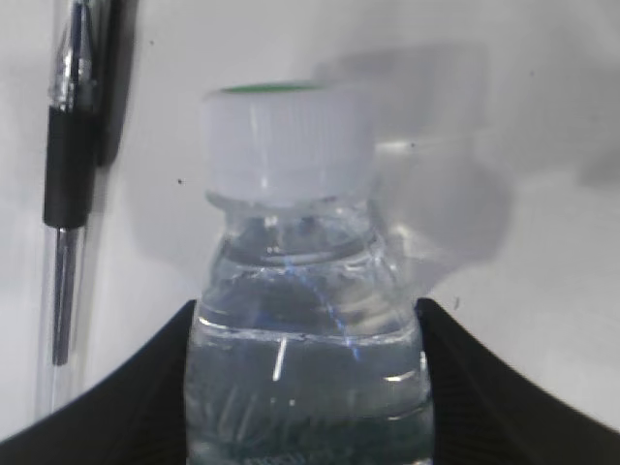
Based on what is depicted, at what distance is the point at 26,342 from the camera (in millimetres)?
143

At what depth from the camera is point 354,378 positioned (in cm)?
8.7

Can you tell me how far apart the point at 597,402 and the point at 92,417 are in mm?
143

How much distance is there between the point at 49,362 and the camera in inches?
5.68

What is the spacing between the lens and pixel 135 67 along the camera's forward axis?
114mm

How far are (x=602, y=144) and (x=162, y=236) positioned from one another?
0.115 metres

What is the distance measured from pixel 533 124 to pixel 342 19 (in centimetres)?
5.3

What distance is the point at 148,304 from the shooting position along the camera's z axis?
137mm

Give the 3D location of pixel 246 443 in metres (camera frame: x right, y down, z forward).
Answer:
(-0.012, 0.042, 0.089)

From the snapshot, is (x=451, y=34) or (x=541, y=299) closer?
(x=451, y=34)

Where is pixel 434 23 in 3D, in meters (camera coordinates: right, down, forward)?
(0.028, -0.044, 0.109)

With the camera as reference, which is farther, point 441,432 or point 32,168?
point 32,168

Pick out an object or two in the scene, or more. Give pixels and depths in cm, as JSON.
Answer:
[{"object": "white cap", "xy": [288, 136], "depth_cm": 11.6}]

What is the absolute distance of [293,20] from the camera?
0.110 m

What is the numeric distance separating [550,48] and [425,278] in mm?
64

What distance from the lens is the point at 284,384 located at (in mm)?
87

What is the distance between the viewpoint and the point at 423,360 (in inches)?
3.91

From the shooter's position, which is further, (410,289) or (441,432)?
(410,289)
